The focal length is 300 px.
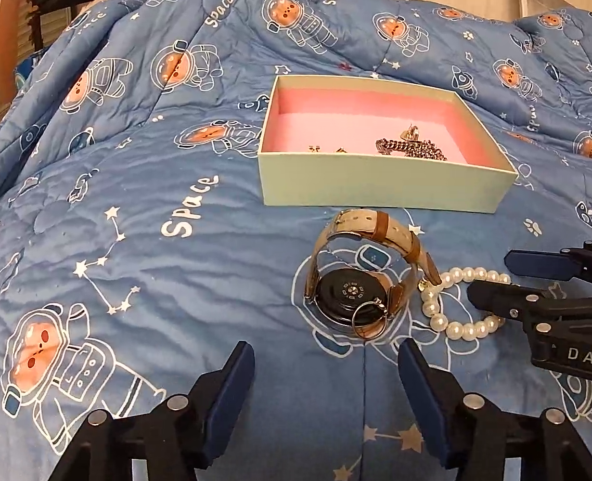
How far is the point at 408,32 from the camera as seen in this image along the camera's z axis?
398 millimetres

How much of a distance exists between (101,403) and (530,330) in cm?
20.1

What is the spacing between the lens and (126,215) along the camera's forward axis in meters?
0.204

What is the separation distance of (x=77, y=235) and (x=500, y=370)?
30.2 centimetres

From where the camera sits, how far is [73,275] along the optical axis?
0.162m

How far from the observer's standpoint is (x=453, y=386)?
7.3 cm

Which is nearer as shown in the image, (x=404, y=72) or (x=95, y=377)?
(x=95, y=377)

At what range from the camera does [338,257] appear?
7.19 inches

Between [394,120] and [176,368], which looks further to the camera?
[394,120]

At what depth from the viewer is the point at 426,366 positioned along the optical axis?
0.086 m

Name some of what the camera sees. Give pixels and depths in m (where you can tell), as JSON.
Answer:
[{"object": "thin ring", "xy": [369, 322]}, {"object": "pearl bracelet", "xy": [461, 300]}, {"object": "silver chain", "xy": [410, 149]}, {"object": "quilt", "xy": [135, 257], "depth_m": 0.174}]

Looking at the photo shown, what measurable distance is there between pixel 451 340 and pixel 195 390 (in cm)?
12.5

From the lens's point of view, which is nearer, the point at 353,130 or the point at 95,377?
the point at 95,377

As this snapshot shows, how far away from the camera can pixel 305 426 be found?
0.104 m

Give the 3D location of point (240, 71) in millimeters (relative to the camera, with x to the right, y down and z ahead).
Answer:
(-88, -253, 386)

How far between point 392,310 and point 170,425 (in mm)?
118

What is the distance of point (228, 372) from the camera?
9.2 centimetres

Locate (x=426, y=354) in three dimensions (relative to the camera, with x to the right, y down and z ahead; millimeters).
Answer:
(64, 56, 128)
